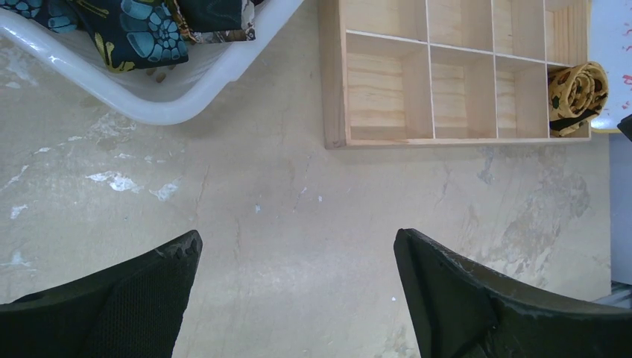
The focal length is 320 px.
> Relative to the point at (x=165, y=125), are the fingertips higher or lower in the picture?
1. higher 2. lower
2.
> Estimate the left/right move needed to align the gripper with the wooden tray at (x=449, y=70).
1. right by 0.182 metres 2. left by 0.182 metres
1.
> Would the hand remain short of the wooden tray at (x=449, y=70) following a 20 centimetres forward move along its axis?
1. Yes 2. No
1.
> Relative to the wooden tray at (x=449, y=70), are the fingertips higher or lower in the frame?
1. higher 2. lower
2.
